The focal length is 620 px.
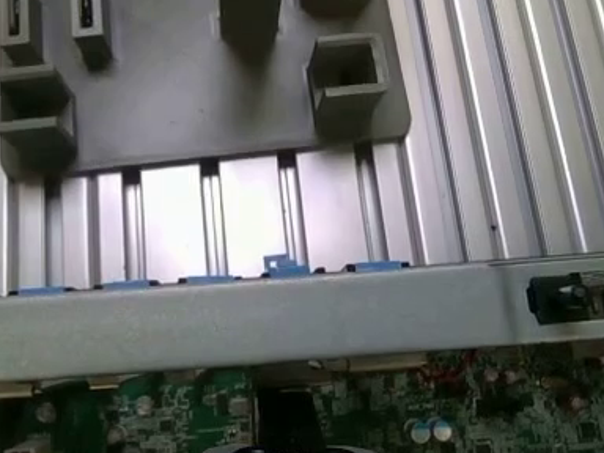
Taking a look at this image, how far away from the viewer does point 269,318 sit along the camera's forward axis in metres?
0.13

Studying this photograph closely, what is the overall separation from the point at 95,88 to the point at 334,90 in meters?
0.12

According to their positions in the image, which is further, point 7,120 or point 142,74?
point 142,74

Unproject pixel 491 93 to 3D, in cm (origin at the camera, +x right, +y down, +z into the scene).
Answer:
(9.9, -7.0, 33.2)

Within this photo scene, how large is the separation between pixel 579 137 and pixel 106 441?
10.77 inches

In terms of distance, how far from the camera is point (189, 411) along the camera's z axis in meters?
0.27

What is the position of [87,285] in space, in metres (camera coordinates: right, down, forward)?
(-0.101, 0.028, 0.285)

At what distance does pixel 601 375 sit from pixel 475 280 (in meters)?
0.19

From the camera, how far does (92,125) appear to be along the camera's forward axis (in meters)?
0.30

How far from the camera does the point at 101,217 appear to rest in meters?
0.29

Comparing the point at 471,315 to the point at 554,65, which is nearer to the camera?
the point at 471,315

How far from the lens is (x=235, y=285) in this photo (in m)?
0.13

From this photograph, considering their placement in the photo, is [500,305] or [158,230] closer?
[500,305]

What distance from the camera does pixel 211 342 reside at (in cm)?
12.4

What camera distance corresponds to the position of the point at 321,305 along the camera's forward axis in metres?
0.13

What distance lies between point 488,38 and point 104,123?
20.9cm

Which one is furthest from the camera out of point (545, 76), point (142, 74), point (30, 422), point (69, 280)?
point (545, 76)

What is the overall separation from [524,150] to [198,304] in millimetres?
249

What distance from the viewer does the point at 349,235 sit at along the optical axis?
30.7cm

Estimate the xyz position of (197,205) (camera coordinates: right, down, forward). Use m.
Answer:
(-0.052, -0.010, 0.301)

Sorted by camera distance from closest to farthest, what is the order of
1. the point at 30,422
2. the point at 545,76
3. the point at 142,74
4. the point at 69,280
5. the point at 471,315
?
the point at 471,315 → the point at 30,422 → the point at 69,280 → the point at 142,74 → the point at 545,76

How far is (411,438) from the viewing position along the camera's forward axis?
272 millimetres

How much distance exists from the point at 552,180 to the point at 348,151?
4.12 inches
